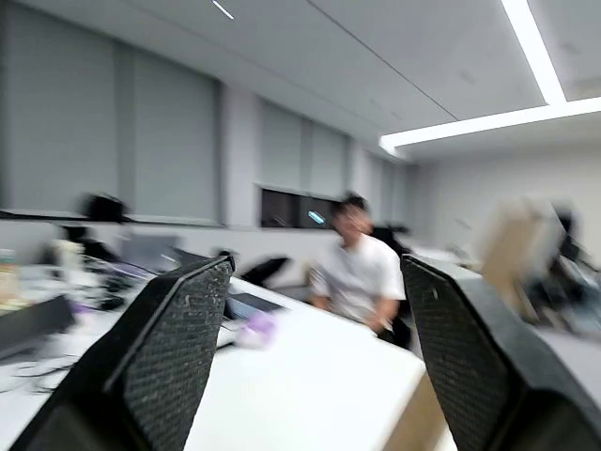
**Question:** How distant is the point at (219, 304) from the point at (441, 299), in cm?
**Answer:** I'd say 6.6 cm.

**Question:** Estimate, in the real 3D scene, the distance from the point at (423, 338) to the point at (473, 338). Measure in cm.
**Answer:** Roughly 2.5 cm in a straight line.

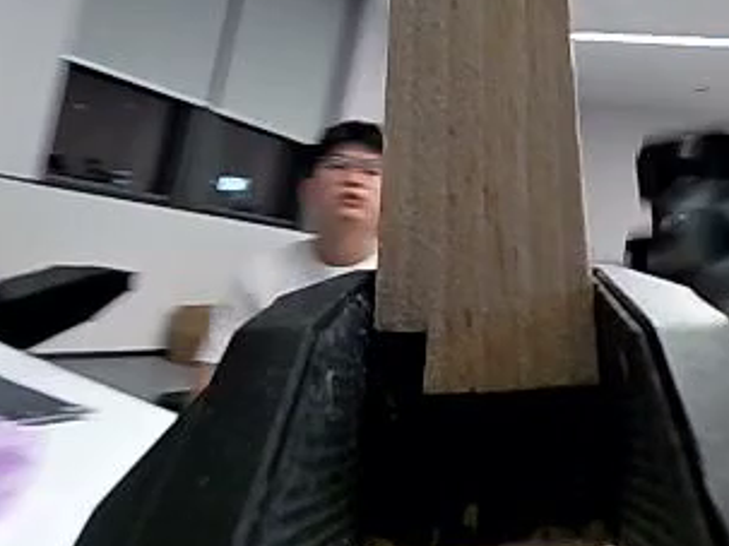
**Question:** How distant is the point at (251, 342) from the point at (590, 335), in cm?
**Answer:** I'd say 3.9 cm.

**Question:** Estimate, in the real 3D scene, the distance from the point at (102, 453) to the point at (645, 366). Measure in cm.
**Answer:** Roughly 91.6 cm in a straight line.

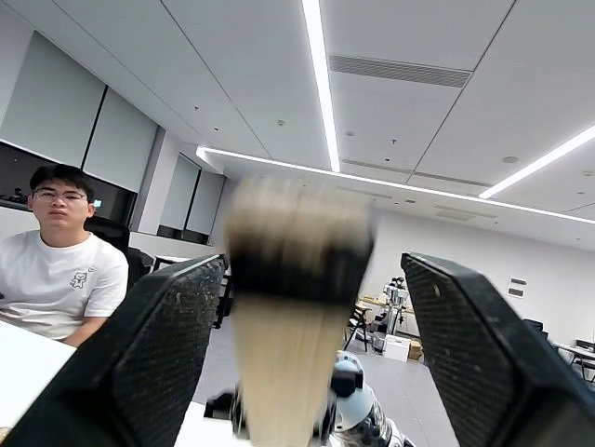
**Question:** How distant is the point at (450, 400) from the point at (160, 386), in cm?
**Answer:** I'd say 6.8 cm.

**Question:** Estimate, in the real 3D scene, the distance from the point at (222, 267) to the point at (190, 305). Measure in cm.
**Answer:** Roughly 1.7 cm in a straight line.

